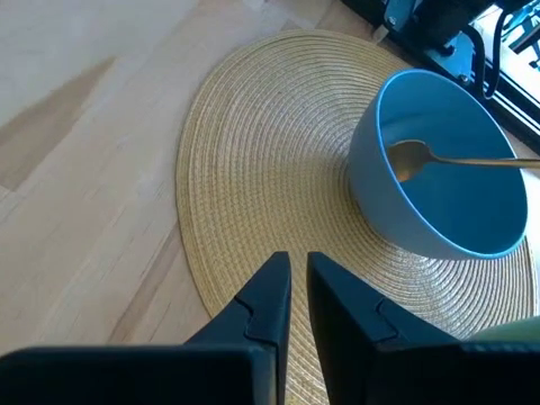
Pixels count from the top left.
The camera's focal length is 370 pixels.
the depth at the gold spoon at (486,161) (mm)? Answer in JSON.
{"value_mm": 267}
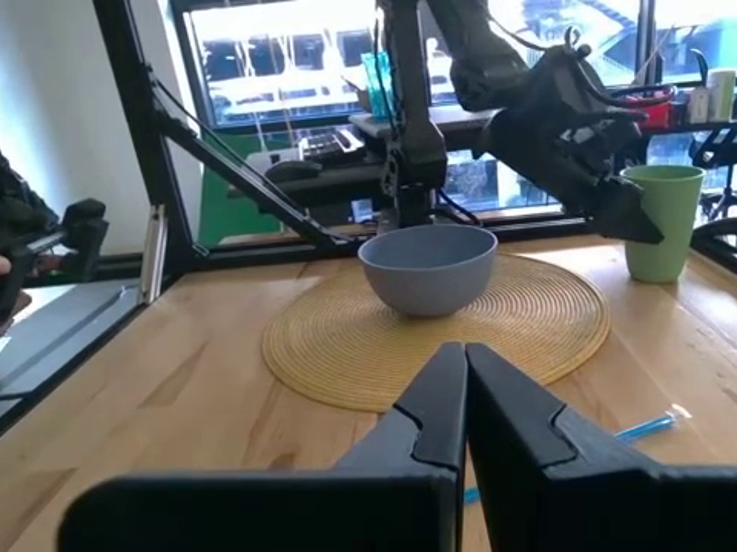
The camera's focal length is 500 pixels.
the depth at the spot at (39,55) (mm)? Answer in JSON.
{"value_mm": 2882}
